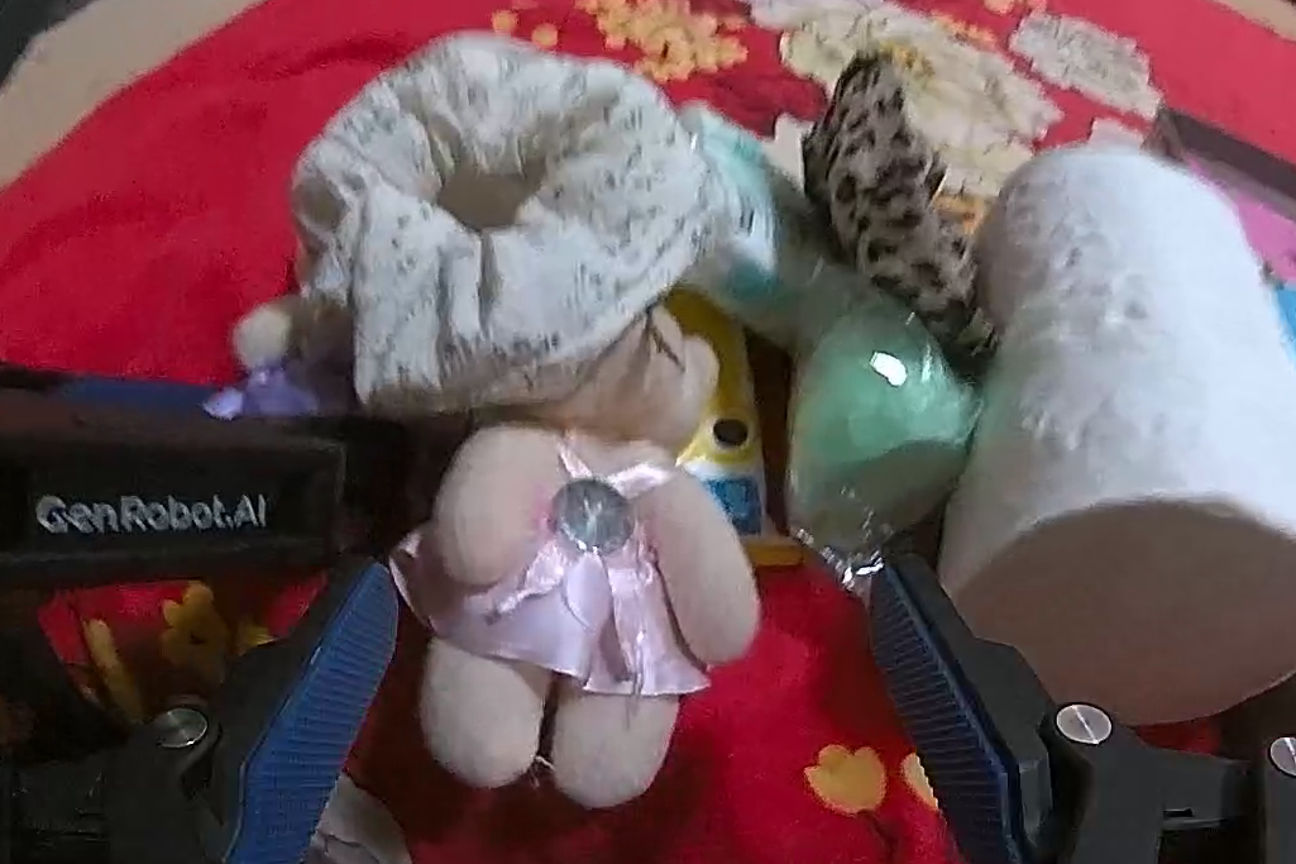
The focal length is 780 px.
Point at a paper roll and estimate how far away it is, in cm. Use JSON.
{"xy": [1147, 534], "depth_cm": 10.8}
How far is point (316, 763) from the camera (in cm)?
8.2
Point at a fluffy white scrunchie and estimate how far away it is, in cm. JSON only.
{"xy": [465, 203], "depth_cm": 18.1}
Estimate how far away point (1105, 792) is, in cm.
6.1
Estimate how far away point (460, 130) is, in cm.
17.4
